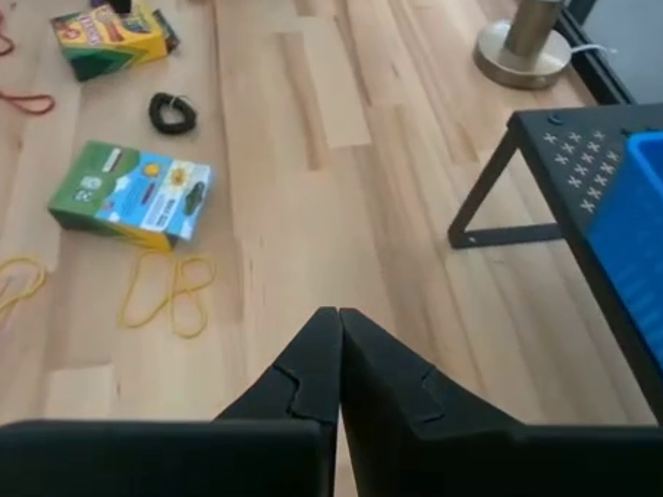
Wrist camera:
> What's the depth to point x=568, y=137, in centimeters?
27.9 cm
> For this image, determine the depth of point x=66, y=264. In centimeters, please.
35.3 cm
> 100 cm — is point x=464, y=118 closer than that to the camera?
yes
> From the viewpoint of this shot, is point x=646, y=15 under 92 cm away?
no
> Distance from camera: which is greater, point x=515, y=286 or point x=612, y=244?
point x=515, y=286
> Is the camera more than 20 cm away from point x=69, y=154?
yes
> How much distance lies between point x=646, y=15 and point x=568, y=137, point to point, in centimeters?
248.2 cm
